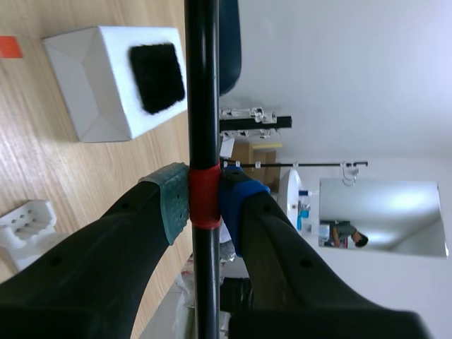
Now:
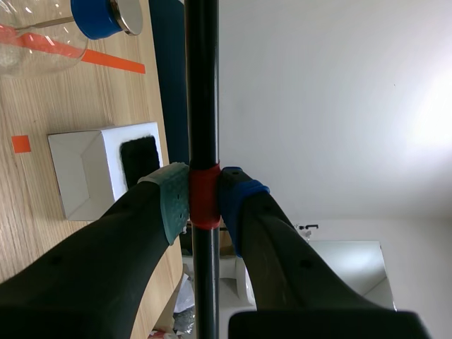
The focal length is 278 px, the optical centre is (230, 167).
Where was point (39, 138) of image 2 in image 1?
[31, 41]
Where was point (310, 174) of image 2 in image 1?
[363, 106]
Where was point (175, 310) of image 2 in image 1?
[218, 239]
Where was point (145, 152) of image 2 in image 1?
[163, 63]
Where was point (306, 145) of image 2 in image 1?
[361, 71]
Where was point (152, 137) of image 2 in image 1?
[172, 45]
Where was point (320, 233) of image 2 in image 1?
[370, 171]
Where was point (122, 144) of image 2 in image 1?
[131, 48]
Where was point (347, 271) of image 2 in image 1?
[395, 211]
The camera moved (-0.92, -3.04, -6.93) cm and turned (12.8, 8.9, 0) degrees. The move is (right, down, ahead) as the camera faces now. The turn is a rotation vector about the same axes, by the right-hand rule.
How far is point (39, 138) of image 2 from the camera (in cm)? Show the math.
In image 1: (31, 41)
Lens distortion: small
With the camera's turn undone = (31, 41) rotated by (-12.8, -8.9, 0) degrees = (-23, 99)
Parallax in x = -23 - 39 = -62 px
Pixels from centre = -23 - 230 = -253 px
Depth = (focal length * move right - pixels from centre * move ahead) / parallax = (278 * (-0.92) - (-253) * (-6.93)) / (-62) = (-255.76 - 1753.29) / (-62) = -2009.05 / (-62) = 32.4 cm
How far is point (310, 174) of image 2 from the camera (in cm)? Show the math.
In image 1: (363, 106)
Lens distortion: small
With the camera's turn undone = (363, 106) rotated by (-12.8, -8.9, 0) degrees = (311, 171)
Parallax in y = 171 - 174 = -3 px, too small to triangulate
Estimated depth ≈ 203.5 cm
